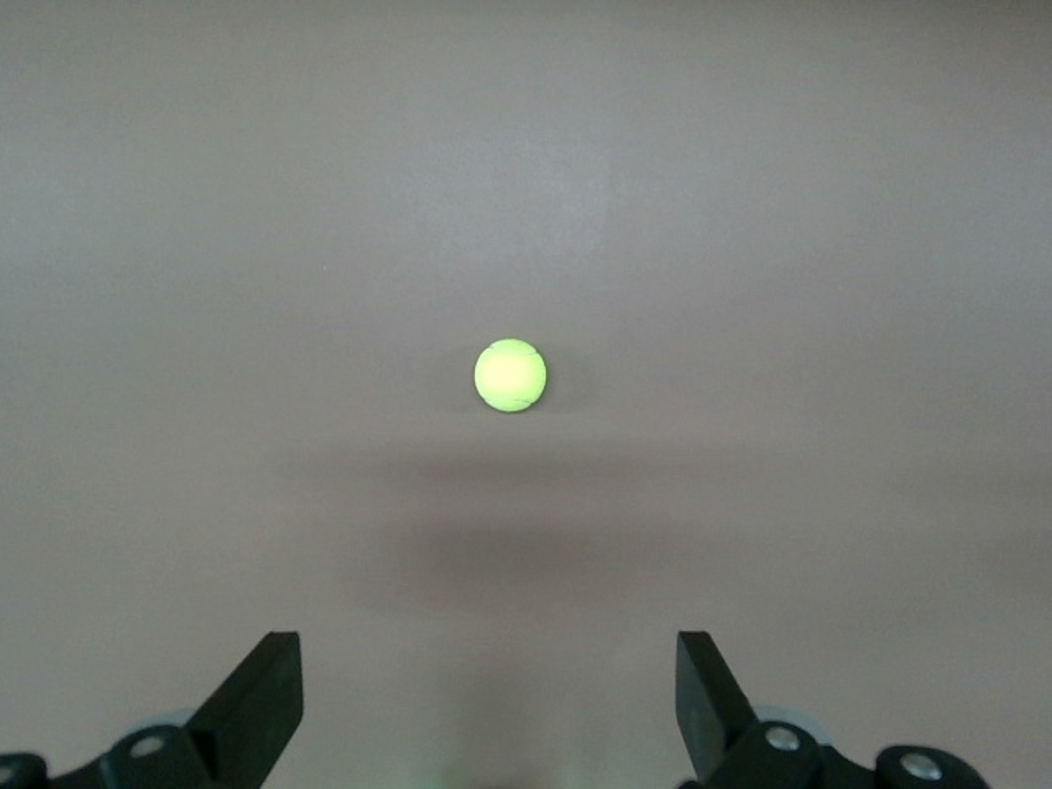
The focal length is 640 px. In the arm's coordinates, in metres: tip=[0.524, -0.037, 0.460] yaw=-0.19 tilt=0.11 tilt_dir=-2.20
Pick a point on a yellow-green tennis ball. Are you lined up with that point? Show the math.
Yellow-green tennis ball: pixel (510, 369)
Going straight down, the gripper lands at: (540, 384)
Error right in the image ≈ -0.027 m
Error up in the image ≈ 0.017 m
Image right, in the arm's axes = (cos(yaw), sin(yaw)) = (cos(-0.19), sin(-0.19)) = (0.982, -0.189)
Image up, in the arm's axes = (-sin(yaw), cos(yaw)) = (0.189, 0.982)
Move = error right * image right + error up * image up = -0.027 * (0.982, -0.189) + 0.017 * (0.189, 0.982) = (-0.023, 0.022) m
New position = tip + move = (0.524, -0.037) + (-0.023, 0.022) = (0.501, -0.015) m
Distance to move = sqrt((-0.023)^2 + 0.022^2) = 0.032 m
Lined up (within 0.02 m)? 0.032 >= 0.02, so no
